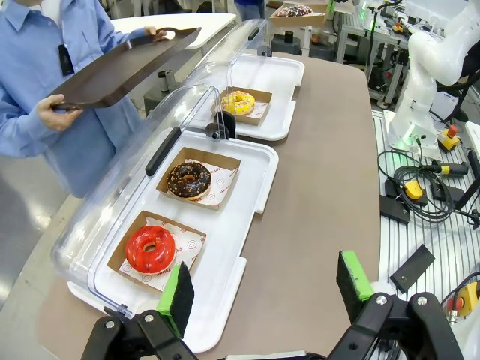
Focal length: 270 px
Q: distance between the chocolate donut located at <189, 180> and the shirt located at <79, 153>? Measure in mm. approximately 314 millimetres
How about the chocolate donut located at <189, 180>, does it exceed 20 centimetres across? no
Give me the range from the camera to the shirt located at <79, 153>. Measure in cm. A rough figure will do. approximately 60 centimetres
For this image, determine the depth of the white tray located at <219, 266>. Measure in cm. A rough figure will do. approximately 46 centimetres
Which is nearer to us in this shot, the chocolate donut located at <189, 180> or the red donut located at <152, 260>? the red donut
